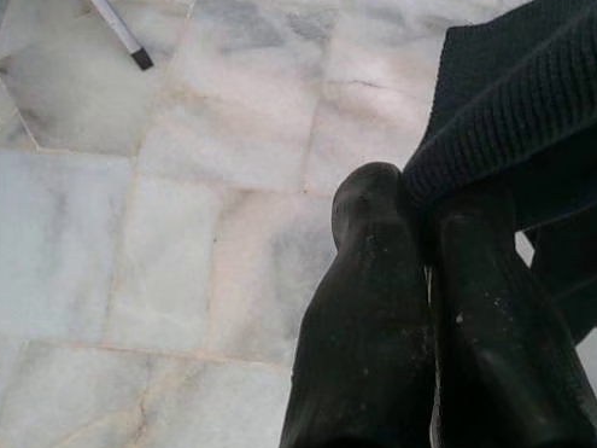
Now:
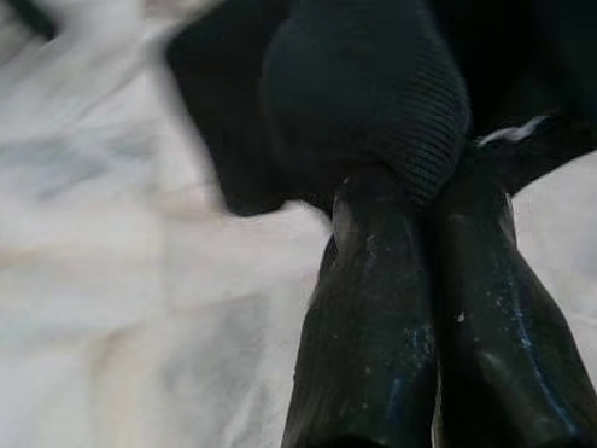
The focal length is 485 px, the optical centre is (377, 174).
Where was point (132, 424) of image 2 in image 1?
[240, 273]
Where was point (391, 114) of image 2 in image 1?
moved
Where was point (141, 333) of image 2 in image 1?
[270, 199]
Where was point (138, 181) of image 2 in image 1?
[306, 62]
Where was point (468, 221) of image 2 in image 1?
on the gripper
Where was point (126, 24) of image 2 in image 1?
out of view
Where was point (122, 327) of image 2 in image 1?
[256, 188]
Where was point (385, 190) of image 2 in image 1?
on the gripper
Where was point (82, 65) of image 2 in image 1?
out of view
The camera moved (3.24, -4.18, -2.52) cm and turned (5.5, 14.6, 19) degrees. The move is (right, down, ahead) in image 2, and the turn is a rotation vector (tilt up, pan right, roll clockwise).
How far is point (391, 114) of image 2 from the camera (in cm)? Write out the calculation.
Same point in image 1: it moved, so can't triangulate
Depth by eye ~ 8.6 cm
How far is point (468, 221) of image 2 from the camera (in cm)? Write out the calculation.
Same point in image 1: it moves with the camera, so can't triangulate
Depth by eye ~ 6.9 cm
